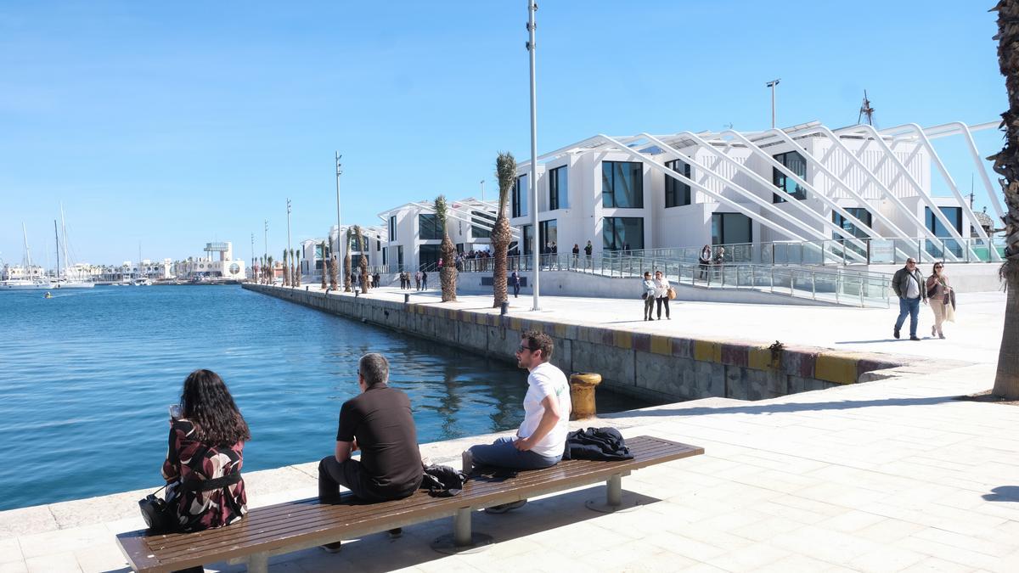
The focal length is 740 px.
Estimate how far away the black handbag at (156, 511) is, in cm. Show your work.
Opposite edges: (161, 486), (161, 533)
Real size ≈ 24.4 cm
Apparent size = 533 − 486 = 47 px
Distance from the camera = focal length × real size ÷ apparent size = 740 × 24.4 ÷ 47 = 384.2 cm
